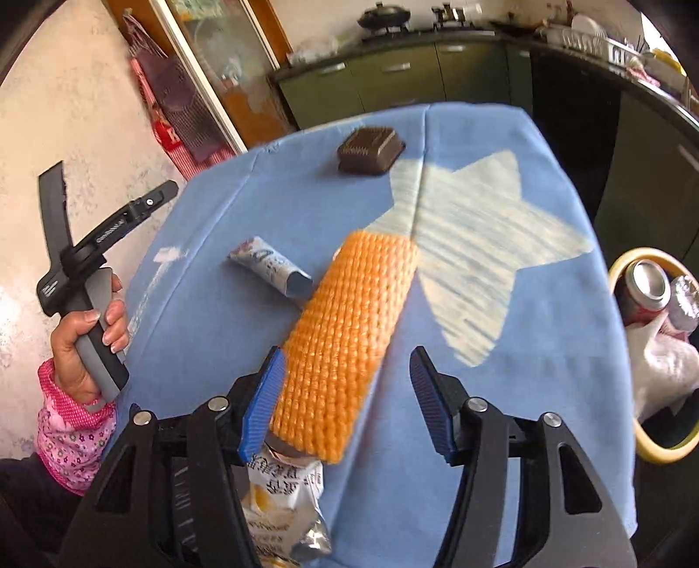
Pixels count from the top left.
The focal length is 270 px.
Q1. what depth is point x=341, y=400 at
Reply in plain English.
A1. Point x=341, y=400 appears at a camera distance of 13.7 centimetres.

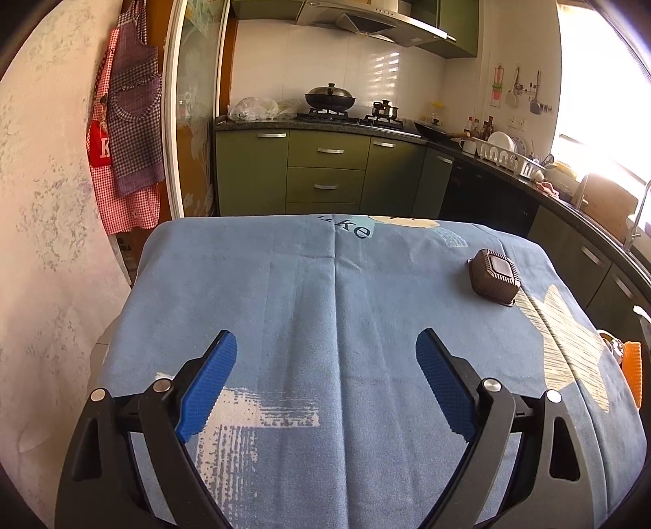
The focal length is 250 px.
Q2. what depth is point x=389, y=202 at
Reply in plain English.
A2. Point x=389, y=202 appears at a camera distance of 154.9 centimetres.

